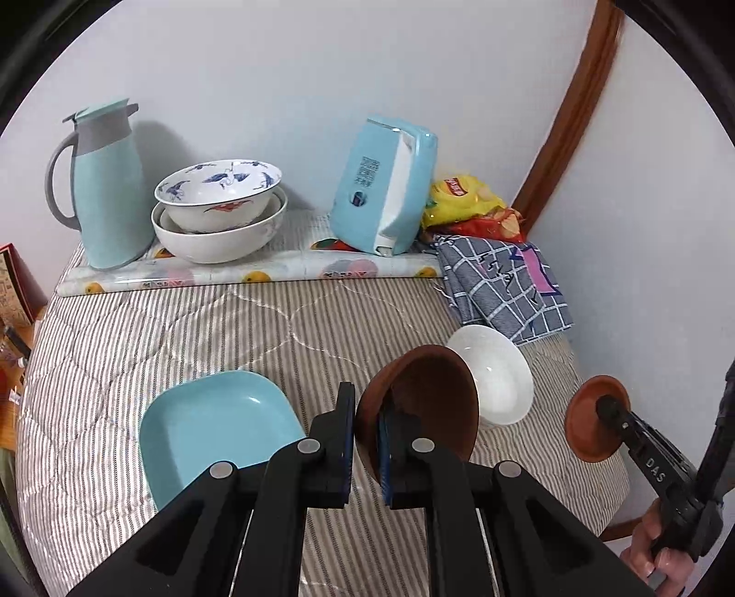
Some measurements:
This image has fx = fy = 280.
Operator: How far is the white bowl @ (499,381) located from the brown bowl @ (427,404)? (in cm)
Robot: 21.7 centimeters
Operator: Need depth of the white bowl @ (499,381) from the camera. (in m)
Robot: 0.310 meters
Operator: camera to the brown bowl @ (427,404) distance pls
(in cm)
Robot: 14.1 centimeters
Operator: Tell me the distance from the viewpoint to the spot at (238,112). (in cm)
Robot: 31.7 centimeters
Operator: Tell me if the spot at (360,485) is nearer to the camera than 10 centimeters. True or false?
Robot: false
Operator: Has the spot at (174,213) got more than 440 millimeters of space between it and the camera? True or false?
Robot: false
